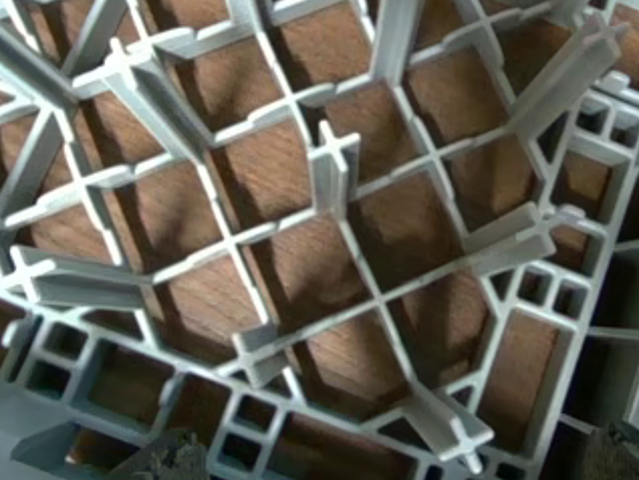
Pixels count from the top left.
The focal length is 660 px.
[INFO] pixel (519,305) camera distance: 22 cm
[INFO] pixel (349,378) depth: 24 cm
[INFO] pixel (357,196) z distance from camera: 23 cm
